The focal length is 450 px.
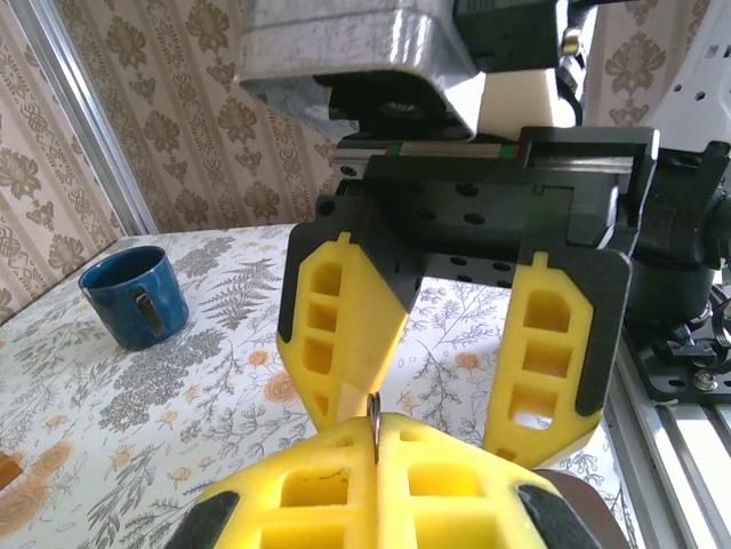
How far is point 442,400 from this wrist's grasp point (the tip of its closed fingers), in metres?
0.28

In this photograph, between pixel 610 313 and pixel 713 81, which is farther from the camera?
pixel 713 81

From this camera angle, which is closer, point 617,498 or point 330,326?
point 330,326

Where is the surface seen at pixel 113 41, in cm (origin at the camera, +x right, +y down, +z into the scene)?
(-38.9, -35.4, 66.9)

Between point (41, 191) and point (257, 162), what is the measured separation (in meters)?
0.33

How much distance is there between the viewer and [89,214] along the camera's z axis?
74.9 cm

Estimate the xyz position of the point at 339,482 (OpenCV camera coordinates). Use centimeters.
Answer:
(-0.5, 3.4, 7.2)

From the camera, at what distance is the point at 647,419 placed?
310mm

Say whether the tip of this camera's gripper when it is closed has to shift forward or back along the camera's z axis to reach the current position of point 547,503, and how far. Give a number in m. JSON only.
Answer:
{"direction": "back", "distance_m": 0.035}

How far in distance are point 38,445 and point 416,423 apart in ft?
1.46

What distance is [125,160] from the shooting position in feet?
2.55

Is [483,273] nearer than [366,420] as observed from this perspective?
No

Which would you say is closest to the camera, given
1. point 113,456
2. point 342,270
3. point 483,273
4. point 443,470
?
point 443,470

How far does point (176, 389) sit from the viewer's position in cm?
42.0

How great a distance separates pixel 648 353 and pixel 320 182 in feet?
1.73

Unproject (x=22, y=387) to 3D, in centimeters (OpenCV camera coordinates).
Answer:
(-36.7, 11.8, 46.5)

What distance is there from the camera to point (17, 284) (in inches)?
24.72

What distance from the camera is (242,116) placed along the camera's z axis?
69.1 centimetres

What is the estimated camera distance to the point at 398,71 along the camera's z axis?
0.08 m

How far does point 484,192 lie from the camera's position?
0.413ft

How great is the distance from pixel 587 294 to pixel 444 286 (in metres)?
0.39

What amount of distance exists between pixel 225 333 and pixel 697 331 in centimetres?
44.2

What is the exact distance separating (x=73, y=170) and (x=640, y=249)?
80.6 centimetres

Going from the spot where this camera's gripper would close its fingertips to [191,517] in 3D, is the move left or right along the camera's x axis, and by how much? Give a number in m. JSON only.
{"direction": "left", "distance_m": 0.026}

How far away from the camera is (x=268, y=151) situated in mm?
715

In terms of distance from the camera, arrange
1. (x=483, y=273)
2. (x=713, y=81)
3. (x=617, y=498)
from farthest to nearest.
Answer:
(x=713, y=81), (x=617, y=498), (x=483, y=273)

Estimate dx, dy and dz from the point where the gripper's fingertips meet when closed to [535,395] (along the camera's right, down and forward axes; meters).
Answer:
(0.040, -0.004, 0.017)
